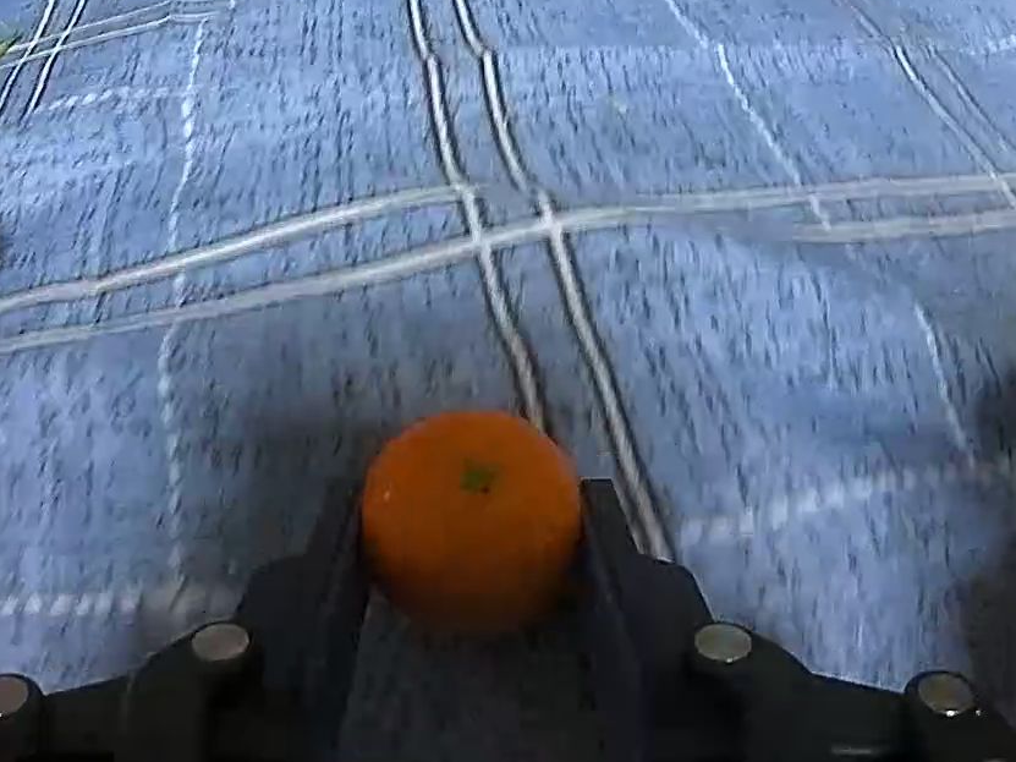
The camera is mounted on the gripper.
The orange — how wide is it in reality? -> About 3.1 centimetres.
